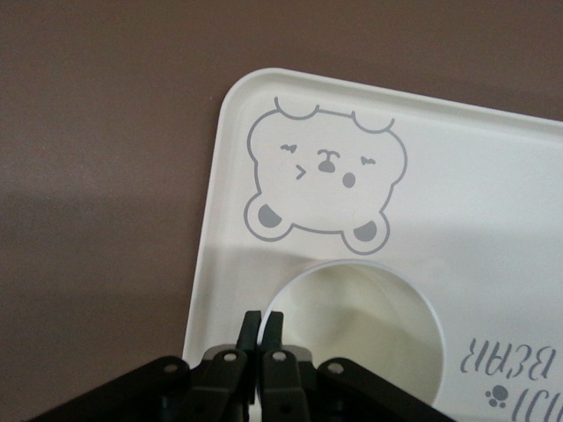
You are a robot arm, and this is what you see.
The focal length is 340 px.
Operator: What is the distance between the camera and the spot at pixel (253, 44), in inches? A rough figure will do. Leave out the unit.
Robot: 9
Operator: Estimate the camera's range to the white cup at (361, 330). In inches, please. A rough figure will do. Leave out the unit.
Robot: 8
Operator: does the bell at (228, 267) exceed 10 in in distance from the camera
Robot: No bell in this image
